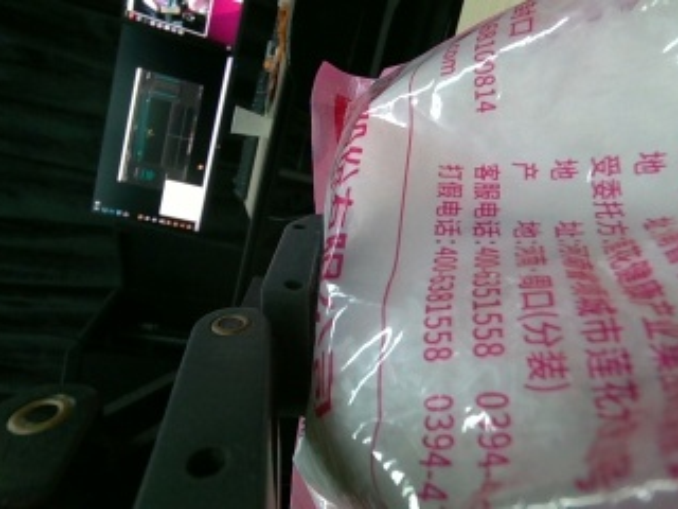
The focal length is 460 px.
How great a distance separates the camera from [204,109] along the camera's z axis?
1612 mm

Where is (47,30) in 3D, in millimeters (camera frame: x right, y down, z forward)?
(-1055, -812, 1726)

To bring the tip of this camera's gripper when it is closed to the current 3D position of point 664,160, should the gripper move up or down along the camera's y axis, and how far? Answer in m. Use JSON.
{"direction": "up", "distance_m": 0.021}

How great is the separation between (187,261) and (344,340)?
1909 millimetres

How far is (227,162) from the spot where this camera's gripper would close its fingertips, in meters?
1.642

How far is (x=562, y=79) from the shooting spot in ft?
0.308

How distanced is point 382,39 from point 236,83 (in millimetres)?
578

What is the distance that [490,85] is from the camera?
0.099 m

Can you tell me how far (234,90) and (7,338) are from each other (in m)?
1.386

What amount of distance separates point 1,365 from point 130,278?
0.666 m

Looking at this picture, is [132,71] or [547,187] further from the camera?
[132,71]

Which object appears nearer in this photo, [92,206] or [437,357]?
[437,357]

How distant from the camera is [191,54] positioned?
5.157 feet

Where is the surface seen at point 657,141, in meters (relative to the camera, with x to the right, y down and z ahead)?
(0.063, -0.022, 0.087)

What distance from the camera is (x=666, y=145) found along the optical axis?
0.086m

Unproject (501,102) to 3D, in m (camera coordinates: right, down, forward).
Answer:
(0.035, -0.033, 0.098)

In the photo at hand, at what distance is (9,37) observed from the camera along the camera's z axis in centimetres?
171.7

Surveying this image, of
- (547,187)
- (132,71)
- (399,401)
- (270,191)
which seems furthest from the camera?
(132,71)

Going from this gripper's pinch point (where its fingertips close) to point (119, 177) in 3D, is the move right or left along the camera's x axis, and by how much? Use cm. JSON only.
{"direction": "left", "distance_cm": 76.4}

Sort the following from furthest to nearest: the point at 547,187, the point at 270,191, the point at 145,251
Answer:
the point at 145,251
the point at 270,191
the point at 547,187

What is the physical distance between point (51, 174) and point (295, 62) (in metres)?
1.224

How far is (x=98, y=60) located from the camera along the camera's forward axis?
1.773 meters

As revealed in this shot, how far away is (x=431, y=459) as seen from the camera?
0.218 feet

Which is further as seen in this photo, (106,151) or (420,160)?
(106,151)

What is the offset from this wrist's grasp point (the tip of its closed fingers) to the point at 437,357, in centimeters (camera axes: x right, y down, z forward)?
(-0.1, 1.5, -3.7)

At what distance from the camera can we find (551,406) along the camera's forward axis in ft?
0.213

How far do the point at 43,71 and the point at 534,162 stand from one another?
211.9 centimetres
